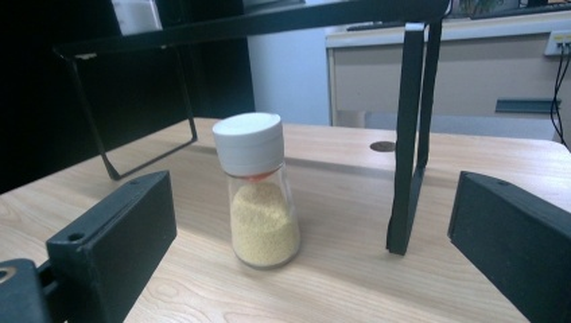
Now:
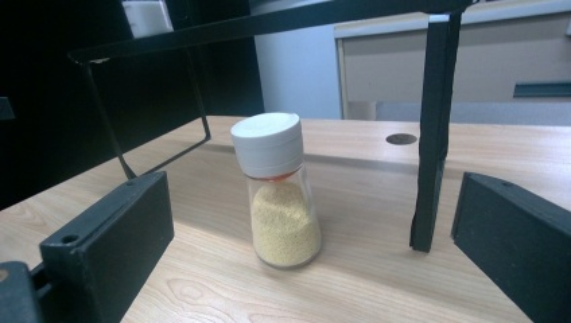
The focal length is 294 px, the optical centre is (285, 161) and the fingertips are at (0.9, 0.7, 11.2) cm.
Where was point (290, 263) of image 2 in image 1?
[268, 262]
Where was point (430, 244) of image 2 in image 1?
[406, 247]
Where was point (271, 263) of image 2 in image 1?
[249, 262]
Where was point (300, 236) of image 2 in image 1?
[279, 235]
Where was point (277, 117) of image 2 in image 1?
[259, 117]
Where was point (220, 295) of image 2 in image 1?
[196, 293]
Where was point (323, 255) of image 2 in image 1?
[302, 256]
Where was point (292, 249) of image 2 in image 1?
[270, 249]
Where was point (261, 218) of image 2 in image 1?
[241, 217]
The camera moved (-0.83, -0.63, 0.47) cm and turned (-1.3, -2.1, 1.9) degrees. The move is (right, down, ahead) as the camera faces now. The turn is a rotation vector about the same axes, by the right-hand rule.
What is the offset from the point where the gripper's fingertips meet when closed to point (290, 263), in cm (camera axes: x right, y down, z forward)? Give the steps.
Match in image 1: (268, 262)
Lens distortion: small
Without the rotation = (268, 262) rotated by (1.3, 2.1, -1.9) degrees = (282, 255)
Parallax in x = 282 − 290 = -8 px, too small to triangulate
Depth ≈ 30.8 cm
Right of the camera = (x − centre x) × depth / focal length = (290 − 285) × 30.8 / 294 = 0.5 cm
Down from the camera = (y − centre y) × depth / focal length = (263 − 161) × 30.8 / 294 = 10.7 cm
From the fingertips = (right, down, depth) − fingertips = (0.5, 10.7, 30.8) − (0.9, 0.7, 11.2) = (-0.4, 10.0, 19.6) cm
If I closed now, would that point be between the fingertips? no
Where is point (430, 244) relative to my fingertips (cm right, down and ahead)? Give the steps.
Match in image 1: (406, 247)
Lens distortion: small
Without the rotation = (406, 247) rotated by (1.3, 2.1, -1.9) degrees = (421, 237)
Parallax in x = 421 − 430 = -9 px, too small to triangulate
Depth ≈ 30.4 cm
Right of the camera = (x − centre x) × depth / focal length = (430 − 285) × 30.4 / 294 = 15.0 cm
Down from the camera = (y − centre y) × depth / focal length = (244 − 161) × 30.4 / 294 = 8.6 cm
From the fingertips = (right, down, depth) − fingertips = (15.0, 8.6, 30.4) − (0.9, 0.7, 11.2) = (14.1, 7.9, 19.2) cm
If I closed now, would that point be between the fingertips? no
